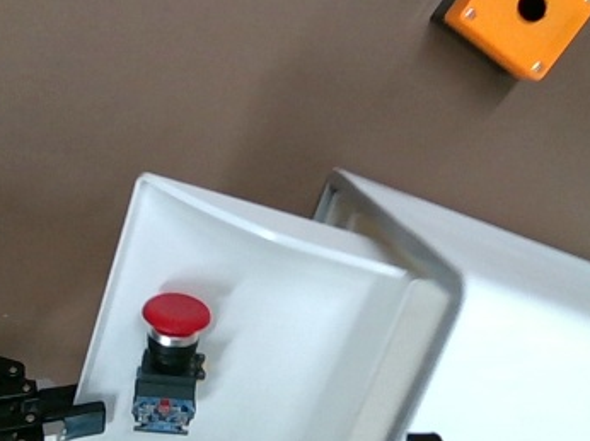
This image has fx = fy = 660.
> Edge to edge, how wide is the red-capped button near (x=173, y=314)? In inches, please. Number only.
1.5
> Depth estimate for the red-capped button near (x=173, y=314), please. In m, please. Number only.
0.377
